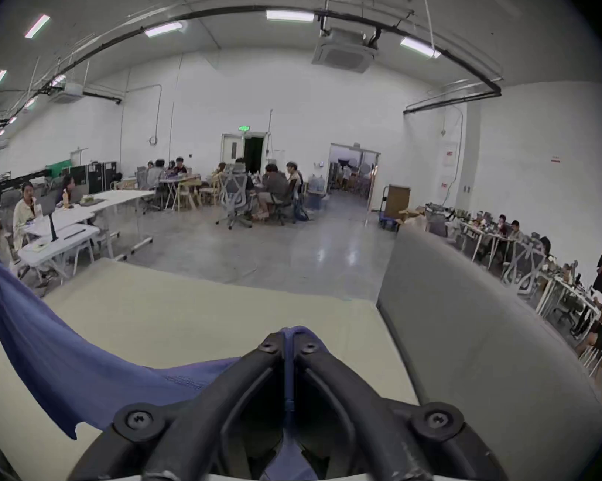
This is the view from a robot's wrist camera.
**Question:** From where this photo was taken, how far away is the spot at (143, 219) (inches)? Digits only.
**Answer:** 140.6

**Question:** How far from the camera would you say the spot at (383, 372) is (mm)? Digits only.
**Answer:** 712

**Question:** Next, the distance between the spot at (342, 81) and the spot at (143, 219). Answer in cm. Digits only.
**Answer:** 690.7

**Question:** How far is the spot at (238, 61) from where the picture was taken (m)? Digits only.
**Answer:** 5.030

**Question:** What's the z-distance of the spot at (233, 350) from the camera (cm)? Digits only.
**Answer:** 74.0

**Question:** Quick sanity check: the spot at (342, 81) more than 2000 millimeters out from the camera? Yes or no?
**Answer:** Yes

